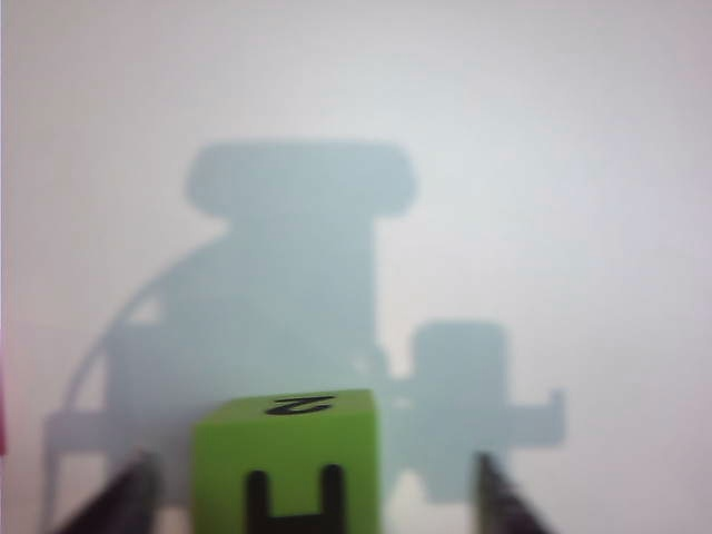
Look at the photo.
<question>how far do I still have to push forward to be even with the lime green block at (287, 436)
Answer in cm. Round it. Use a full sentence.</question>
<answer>The along-axis distance from the fingertips to the lime green block at (287, 436) works out to 3 cm.</answer>
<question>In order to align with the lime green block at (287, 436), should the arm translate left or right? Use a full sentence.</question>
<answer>For alignment with the lime green block at (287, 436), the direction of travel is left.</answer>
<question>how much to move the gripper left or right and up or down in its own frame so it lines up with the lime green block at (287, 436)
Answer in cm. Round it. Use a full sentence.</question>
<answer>To center the lime green block at (287, 436) on the tool axis, the gripper moves 1 cm left and 3 cm down.</answer>
